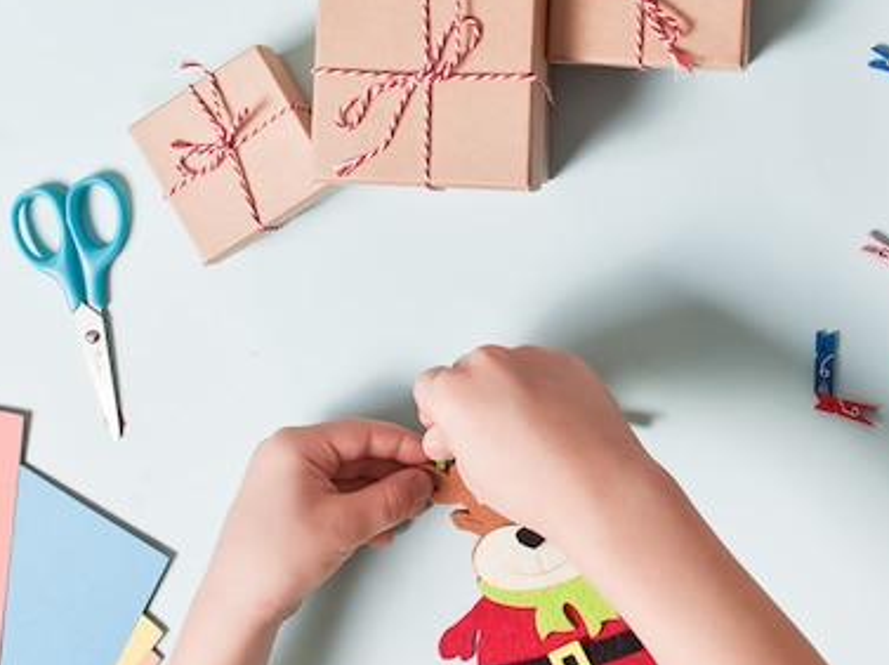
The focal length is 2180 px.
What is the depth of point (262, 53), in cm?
109.7
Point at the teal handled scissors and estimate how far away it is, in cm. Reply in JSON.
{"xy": [78, 267], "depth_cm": 113.1}
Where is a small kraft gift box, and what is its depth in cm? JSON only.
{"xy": [430, 74], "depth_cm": 104.0}
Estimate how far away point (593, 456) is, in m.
1.003
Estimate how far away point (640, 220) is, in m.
1.095
